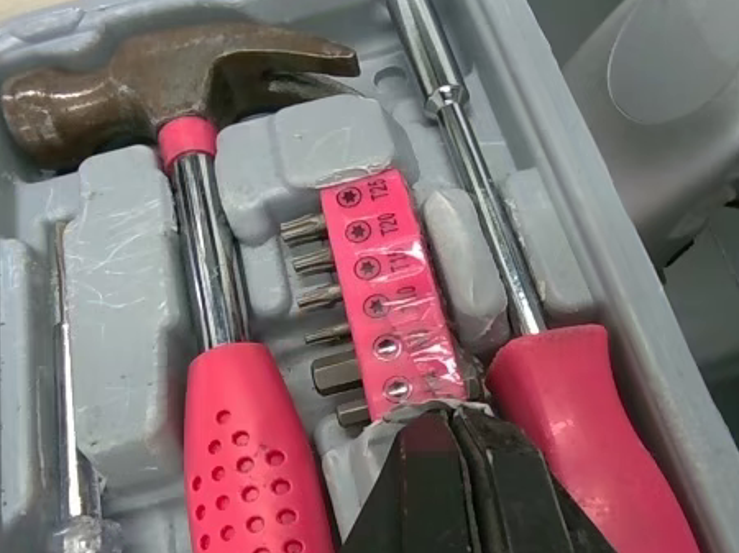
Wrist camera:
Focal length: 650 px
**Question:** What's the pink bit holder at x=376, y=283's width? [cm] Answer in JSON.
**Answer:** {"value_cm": 1.5}

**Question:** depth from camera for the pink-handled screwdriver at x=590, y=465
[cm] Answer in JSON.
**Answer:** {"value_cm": 8.3}

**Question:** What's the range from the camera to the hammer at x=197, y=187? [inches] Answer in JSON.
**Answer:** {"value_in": 4.5}

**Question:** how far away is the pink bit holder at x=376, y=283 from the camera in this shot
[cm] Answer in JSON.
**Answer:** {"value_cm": 10.1}

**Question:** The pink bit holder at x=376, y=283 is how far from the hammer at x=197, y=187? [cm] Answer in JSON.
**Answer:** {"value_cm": 4.0}

